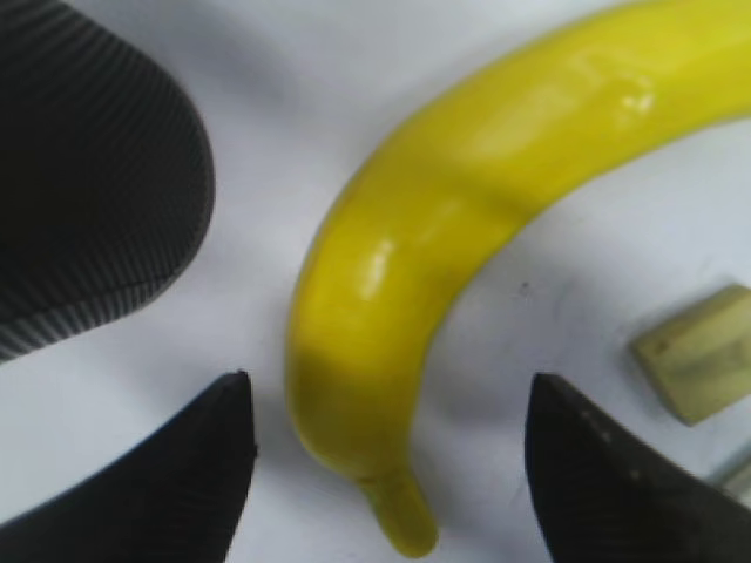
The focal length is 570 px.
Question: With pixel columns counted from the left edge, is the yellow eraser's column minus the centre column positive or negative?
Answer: Positive

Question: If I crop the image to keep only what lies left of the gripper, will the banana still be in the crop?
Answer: No

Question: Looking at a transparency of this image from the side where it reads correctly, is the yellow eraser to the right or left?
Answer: Right

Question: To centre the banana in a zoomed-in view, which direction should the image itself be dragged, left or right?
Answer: Left

